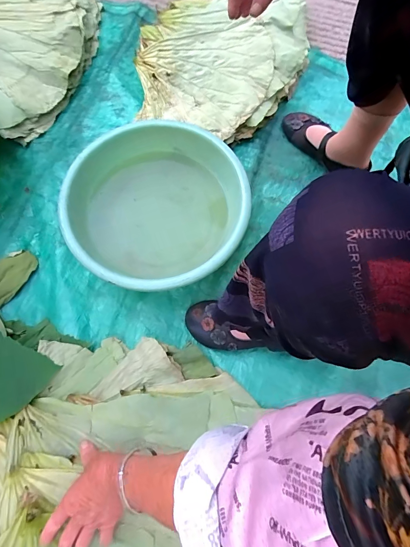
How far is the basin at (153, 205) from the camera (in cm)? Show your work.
Edge pixels: (57, 205), (251, 205)
True span ≈ 37.6 cm
Apparent span = 251 - 57 = 194 px
Focal length ≈ 320 px
Distance from the camera = focal length × true span / apparent span = 320 × 37.6 / 194 = 62.0 cm
